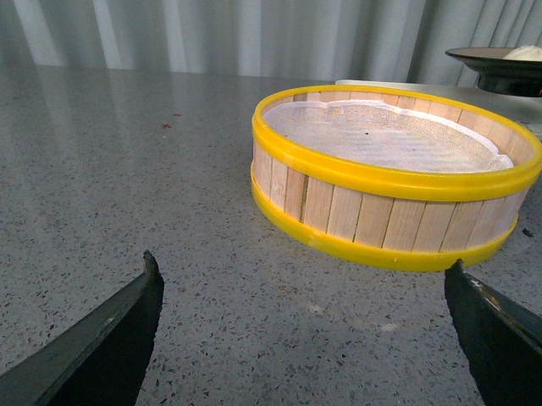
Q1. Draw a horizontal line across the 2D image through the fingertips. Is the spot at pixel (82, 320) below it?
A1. yes

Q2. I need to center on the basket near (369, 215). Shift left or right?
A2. right

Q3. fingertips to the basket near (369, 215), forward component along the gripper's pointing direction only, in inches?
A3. 4in

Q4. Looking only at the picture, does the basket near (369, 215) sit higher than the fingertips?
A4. yes

